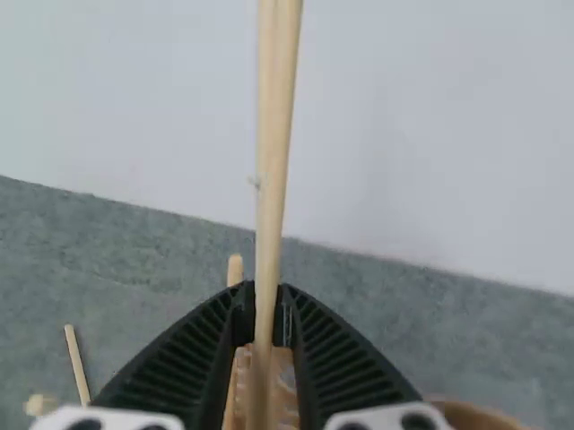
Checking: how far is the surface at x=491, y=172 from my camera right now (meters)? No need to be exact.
About 0.35 m.
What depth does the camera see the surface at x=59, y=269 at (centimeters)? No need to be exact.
Roughly 35 cm.
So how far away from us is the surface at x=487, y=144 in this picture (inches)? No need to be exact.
The surface at x=487, y=144 sits about 13 in away.
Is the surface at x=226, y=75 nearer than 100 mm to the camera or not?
no
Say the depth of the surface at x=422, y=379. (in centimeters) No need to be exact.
Estimated at 34 cm.
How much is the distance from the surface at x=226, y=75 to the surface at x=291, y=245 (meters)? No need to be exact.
Looks like 0.18 m.
